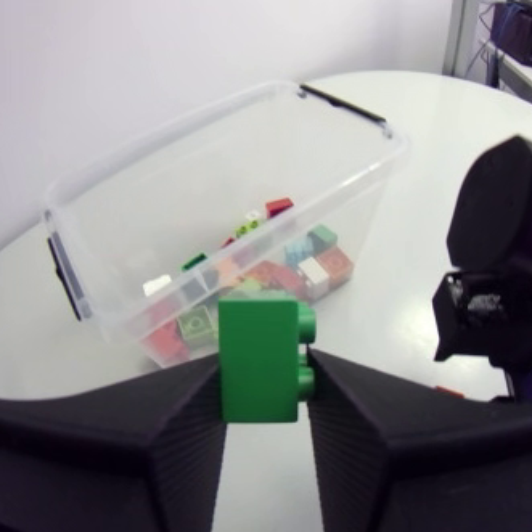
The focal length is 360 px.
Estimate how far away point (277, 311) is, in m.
0.093
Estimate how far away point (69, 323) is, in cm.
39.4
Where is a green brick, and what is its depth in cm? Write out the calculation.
Pixel: (267, 322)
Opposite edges: (219, 357), (302, 357)
Span in pixels = 302 - 219 = 83 px
Physical span ~ 2.2 cm
Distance = focal length * physical span / span in pixels = 360 * 2.2 / 83 = 9.5 cm
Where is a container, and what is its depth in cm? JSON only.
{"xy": [148, 211], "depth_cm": 35.1}
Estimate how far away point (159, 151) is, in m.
0.330
